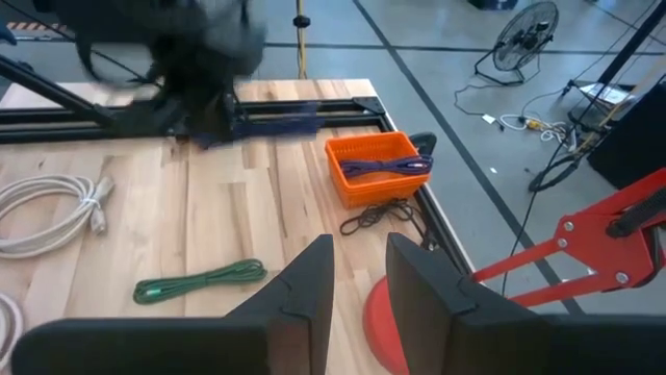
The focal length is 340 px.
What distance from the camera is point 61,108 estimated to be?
606mm

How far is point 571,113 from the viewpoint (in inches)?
100.92

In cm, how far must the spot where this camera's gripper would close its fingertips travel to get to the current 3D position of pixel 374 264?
41.6

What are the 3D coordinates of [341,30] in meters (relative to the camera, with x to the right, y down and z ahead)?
(0.105, -1.431, 3.039)

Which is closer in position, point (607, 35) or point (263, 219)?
point (263, 219)

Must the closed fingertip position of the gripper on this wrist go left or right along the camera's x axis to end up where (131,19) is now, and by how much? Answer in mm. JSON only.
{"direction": "left", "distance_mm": 143}

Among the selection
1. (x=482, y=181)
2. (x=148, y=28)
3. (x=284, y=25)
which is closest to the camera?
(x=148, y=28)

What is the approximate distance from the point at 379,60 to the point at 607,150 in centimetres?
169.5

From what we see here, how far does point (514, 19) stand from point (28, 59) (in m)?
3.367

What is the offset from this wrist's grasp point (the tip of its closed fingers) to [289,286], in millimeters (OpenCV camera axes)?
(-19, 1, -41)

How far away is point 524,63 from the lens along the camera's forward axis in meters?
2.846

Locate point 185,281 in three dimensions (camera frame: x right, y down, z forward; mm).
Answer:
(-190, 121, 442)

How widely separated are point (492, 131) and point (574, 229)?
7.658 feet

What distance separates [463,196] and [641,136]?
1105 millimetres

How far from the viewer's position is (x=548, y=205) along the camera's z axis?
1.896 m

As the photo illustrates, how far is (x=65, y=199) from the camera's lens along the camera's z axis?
1.662 feet

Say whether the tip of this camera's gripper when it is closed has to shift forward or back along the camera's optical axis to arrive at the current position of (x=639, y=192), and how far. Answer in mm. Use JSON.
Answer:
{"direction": "forward", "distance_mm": 75}

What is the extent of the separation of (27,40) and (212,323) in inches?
119.86

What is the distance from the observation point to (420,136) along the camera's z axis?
2.182 ft

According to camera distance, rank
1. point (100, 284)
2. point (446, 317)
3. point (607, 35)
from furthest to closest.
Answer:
point (607, 35)
point (100, 284)
point (446, 317)

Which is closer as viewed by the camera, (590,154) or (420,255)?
(420,255)

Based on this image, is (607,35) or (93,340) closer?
(93,340)

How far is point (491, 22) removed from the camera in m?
3.706

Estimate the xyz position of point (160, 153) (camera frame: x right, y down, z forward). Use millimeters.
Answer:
(-300, -64, 597)

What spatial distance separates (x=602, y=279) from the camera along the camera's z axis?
0.214 meters

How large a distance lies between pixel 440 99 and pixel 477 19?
1.878 m

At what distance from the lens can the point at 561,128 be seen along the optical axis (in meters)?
2.419
